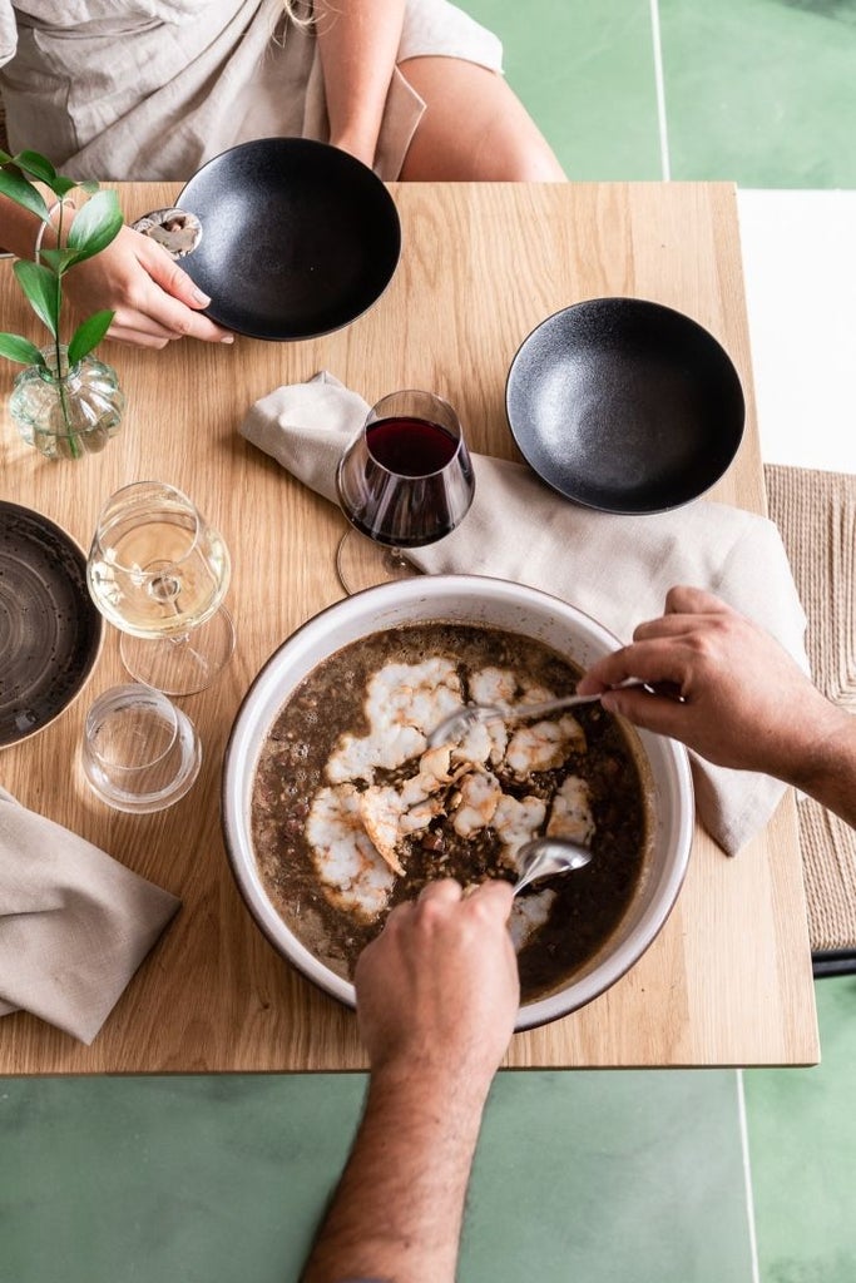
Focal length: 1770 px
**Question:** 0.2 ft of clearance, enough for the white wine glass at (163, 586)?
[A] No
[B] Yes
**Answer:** A

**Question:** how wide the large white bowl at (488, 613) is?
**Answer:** 1 ft

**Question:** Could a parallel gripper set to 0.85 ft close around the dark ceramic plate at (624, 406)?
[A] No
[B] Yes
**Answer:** B

